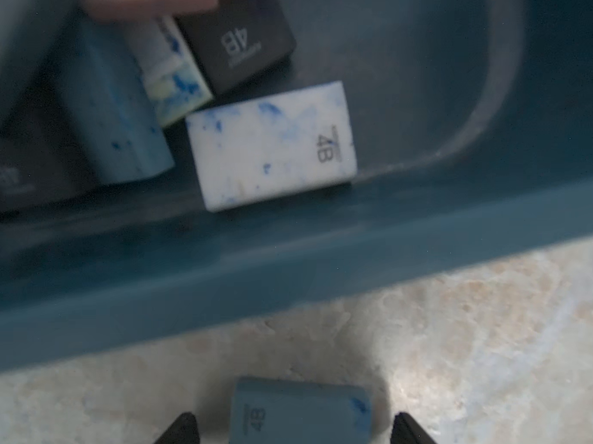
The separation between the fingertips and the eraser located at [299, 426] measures 0.5 cm.
